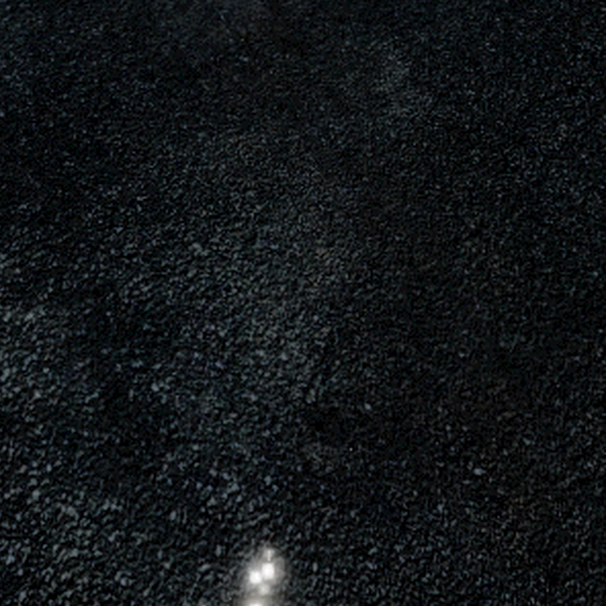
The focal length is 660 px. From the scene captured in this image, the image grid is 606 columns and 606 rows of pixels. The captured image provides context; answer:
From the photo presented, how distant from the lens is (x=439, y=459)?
54.8 inches

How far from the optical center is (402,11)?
193 centimetres

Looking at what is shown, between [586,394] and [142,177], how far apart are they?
114 cm

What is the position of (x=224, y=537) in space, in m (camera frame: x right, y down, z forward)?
(-0.15, 0.42, 1.31)

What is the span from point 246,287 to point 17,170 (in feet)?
2.22

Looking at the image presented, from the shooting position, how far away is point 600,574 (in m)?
1.33

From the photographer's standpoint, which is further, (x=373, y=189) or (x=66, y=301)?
(x=373, y=189)

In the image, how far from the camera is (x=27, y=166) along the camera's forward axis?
1.62 meters

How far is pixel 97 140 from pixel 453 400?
1087 mm

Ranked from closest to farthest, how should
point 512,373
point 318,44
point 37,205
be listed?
1. point 512,373
2. point 37,205
3. point 318,44

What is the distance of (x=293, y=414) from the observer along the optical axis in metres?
1.41

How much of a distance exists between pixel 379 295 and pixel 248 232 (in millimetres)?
346

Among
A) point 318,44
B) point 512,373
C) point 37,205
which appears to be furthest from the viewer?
point 318,44

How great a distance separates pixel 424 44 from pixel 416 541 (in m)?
1.33

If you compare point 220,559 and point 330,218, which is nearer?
point 220,559

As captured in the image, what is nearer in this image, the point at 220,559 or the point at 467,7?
the point at 220,559

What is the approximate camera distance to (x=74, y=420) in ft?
4.53

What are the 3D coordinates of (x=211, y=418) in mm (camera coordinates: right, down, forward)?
(-189, 226, 1398)

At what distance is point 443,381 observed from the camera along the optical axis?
1457 mm

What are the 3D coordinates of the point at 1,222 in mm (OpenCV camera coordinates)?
(-735, -200, 1556)

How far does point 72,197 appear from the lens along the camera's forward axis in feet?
5.23

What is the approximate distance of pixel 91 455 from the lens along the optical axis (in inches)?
53.4

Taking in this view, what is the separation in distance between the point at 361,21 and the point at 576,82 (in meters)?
0.65
